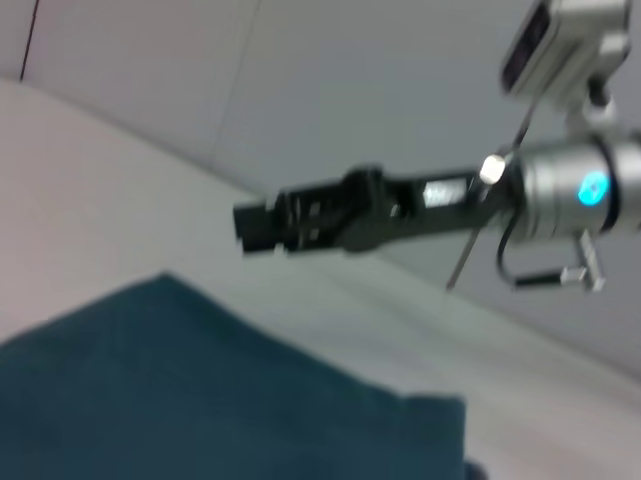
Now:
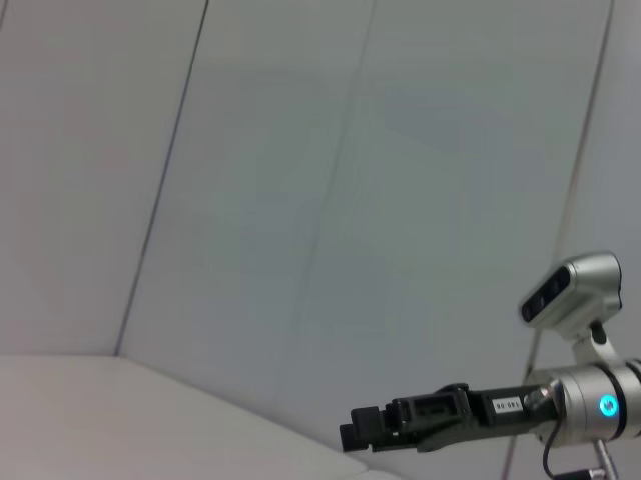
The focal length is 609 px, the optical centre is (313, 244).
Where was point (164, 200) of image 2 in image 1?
out of view
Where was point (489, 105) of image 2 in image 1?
out of view
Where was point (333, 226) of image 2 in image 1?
out of view
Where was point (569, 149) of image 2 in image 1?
out of view
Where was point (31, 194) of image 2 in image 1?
out of view
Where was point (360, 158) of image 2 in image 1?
out of view
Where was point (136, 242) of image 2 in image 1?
out of view
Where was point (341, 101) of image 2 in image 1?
out of view
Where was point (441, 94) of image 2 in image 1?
out of view
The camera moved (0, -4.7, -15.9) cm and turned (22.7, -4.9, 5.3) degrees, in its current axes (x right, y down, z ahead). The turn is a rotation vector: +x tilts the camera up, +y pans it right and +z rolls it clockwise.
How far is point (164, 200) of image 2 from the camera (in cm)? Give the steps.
Match in image 1: out of view, so can't triangulate
Estimated depth ≈ 122.0 cm
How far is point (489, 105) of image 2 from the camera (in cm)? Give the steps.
Match in image 1: out of view, so can't triangulate
Estimated depth ≈ 90.5 cm
